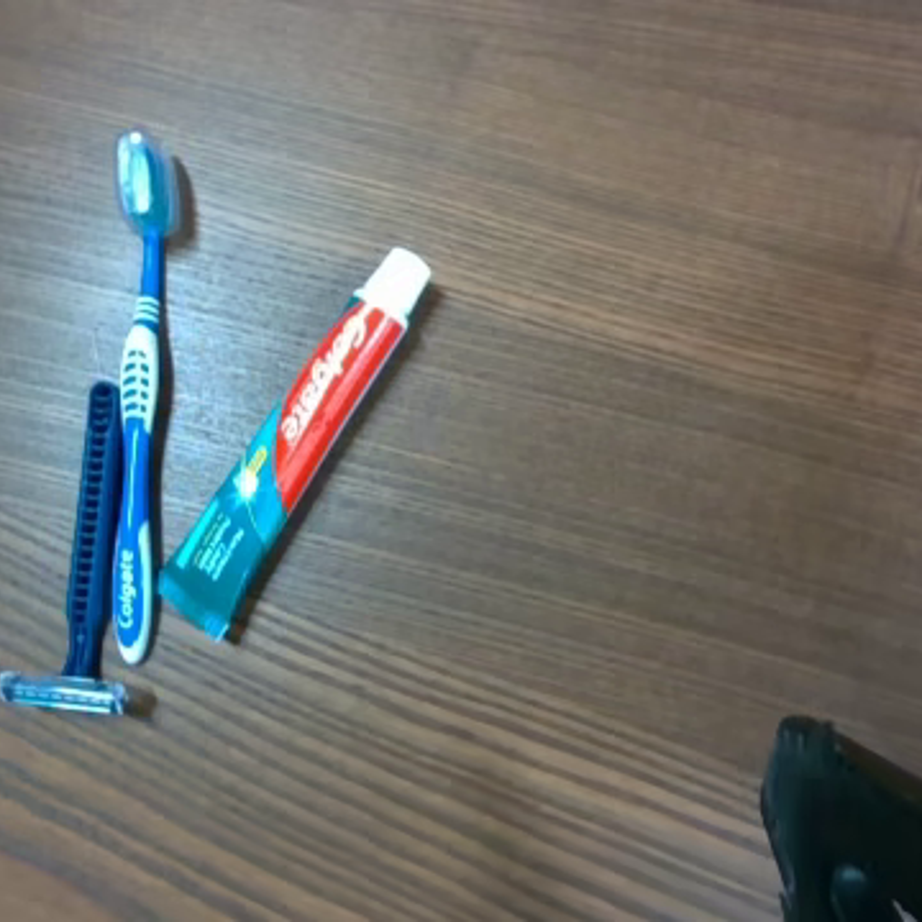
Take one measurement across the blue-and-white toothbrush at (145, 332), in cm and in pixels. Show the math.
Real size ≈ 18.3 cm
Edges: (144, 657), (147, 137)
Size in pixels = sqrt((147 - 144)^2 + (657 - 137)^2) = 520 px
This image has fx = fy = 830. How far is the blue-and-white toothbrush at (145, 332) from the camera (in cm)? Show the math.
Depth = focal length * real size / size in pixels = 830 * 18.3 / 520 = 29.2 cm
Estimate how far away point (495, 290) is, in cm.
29.6
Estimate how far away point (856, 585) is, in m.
0.267
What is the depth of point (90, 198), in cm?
32.0
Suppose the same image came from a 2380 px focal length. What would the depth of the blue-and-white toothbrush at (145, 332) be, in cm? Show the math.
Depth = focal length * real size / size in pixels = 2380 * 18.3 / 520 = 83.8 cm
